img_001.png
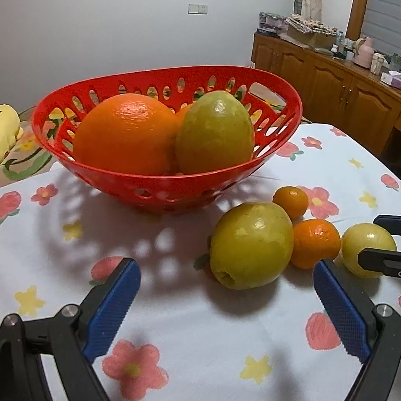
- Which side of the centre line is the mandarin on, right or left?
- Left.
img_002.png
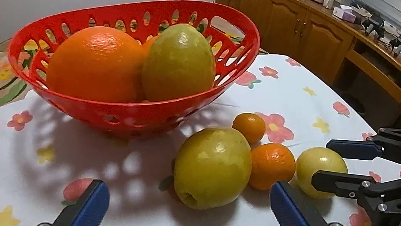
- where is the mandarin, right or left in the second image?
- Left.
